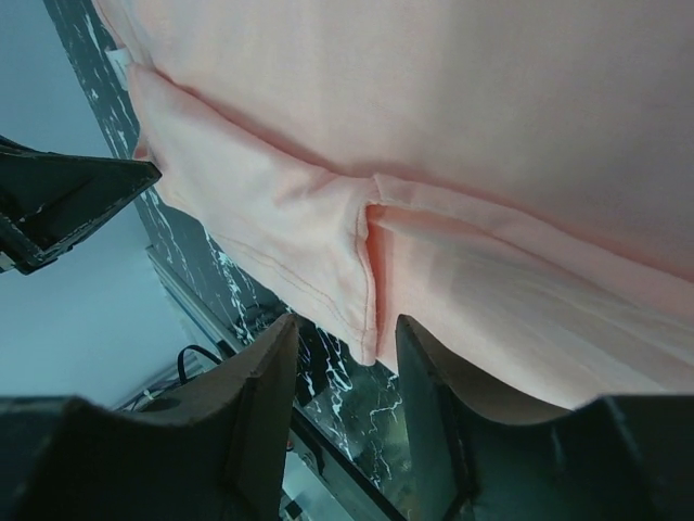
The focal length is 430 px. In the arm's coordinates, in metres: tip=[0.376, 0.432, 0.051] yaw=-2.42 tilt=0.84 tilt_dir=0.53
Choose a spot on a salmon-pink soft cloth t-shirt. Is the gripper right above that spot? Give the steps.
Salmon-pink soft cloth t-shirt: pixel (468, 167)
Spot straight below the gripper: (407, 277)
Offset right in the picture ≈ 0.016 m
Offset up in the picture ≈ 0.053 m
Picture right, in the arm's axes = (cos(yaw), sin(yaw)) = (cos(-2.42), sin(-2.42)) = (-0.751, -0.661)
Picture up, in the arm's axes = (-sin(yaw), cos(yaw)) = (0.661, -0.751)
Move = offset right * picture right + offset up * picture up = 0.016 * (-0.751, -0.661) + 0.053 * (0.661, -0.751) = (0.023, -0.050) m
New position = tip + move = (0.376, 0.432) + (0.023, -0.050) = (0.399, 0.382) m
Length of the move = sqrt(0.023^2 + (-0.050)^2) = 0.055 m
Lined up (within 0.02 m)? 0.055 >= 0.02, so no
